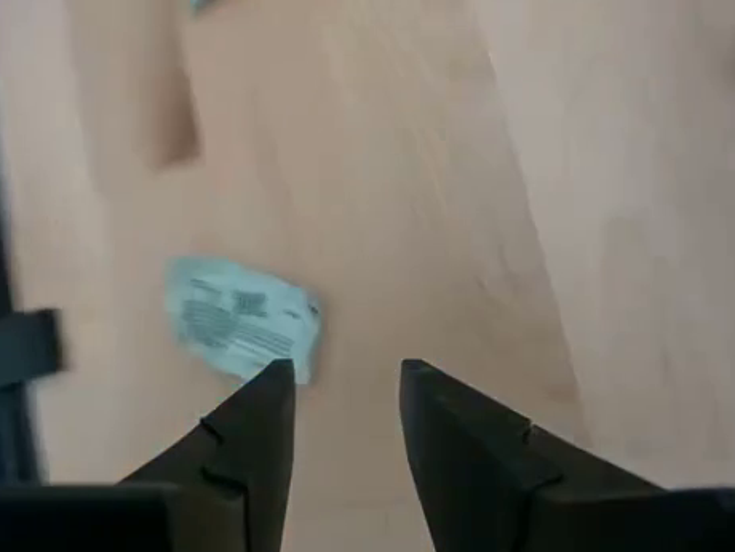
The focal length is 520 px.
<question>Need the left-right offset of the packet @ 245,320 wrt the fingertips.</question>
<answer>left 27 millimetres</answer>
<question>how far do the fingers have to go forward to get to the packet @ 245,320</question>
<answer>~52 millimetres</answer>
